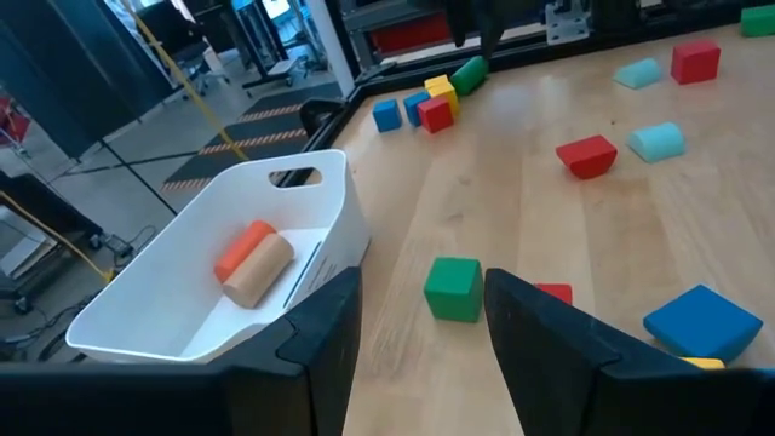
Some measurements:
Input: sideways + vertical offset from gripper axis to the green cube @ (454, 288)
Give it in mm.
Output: 29 mm to the right, 66 mm down
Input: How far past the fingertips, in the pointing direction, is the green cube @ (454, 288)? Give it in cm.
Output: 11.7 cm
